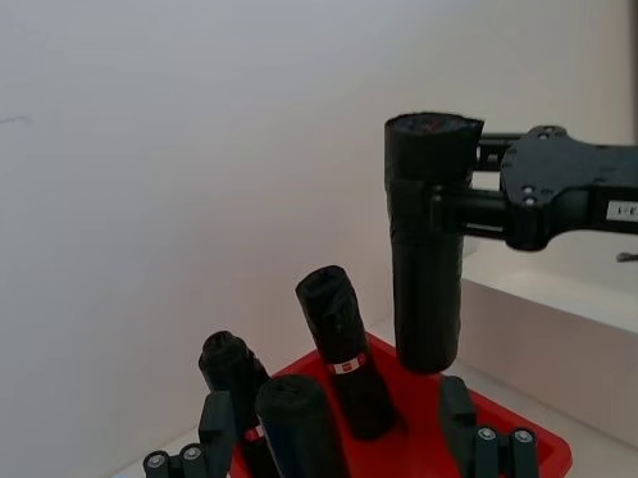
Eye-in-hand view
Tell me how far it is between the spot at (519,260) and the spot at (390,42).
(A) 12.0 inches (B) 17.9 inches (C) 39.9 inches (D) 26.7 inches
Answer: A
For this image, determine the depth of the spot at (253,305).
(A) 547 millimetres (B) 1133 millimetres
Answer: A
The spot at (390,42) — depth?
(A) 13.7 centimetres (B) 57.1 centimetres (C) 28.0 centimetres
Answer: B
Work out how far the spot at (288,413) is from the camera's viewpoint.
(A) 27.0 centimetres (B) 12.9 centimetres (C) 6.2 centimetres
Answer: A
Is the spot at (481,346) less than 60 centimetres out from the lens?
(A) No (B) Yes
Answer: B
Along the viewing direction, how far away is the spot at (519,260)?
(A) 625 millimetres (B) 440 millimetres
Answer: A
